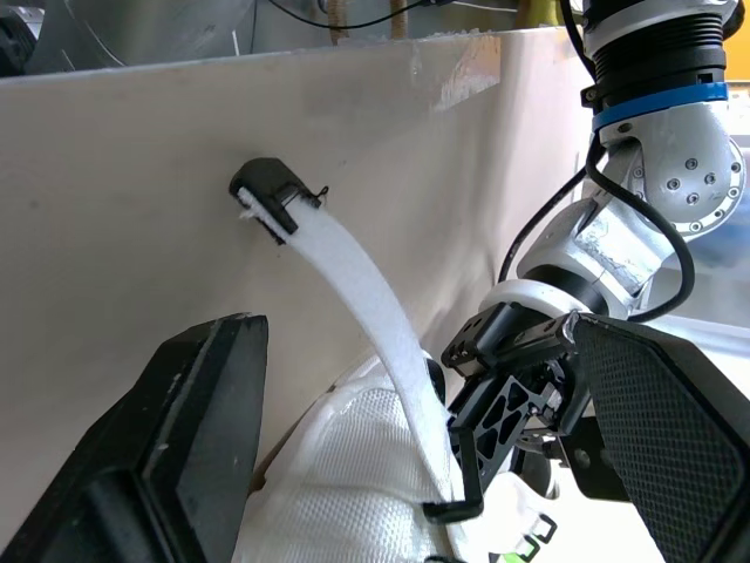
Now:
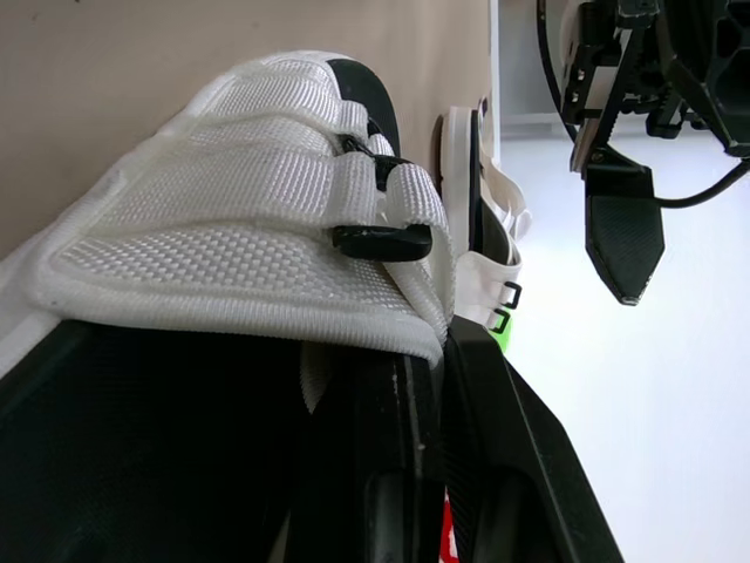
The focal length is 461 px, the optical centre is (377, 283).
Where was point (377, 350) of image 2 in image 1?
out of view
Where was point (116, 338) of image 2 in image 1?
out of view
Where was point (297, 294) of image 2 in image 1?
out of view
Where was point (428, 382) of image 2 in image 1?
on the gripper
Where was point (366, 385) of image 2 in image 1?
on the gripper
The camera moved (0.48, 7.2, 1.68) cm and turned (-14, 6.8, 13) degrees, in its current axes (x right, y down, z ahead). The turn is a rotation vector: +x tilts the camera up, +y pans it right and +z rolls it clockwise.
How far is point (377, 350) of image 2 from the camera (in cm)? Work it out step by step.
In image 1: out of view, so can't triangulate
Depth by eye ~ 6.4 cm
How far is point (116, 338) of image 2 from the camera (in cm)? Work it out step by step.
In image 1: out of view, so can't triangulate
Depth by eye ~ 6.7 cm
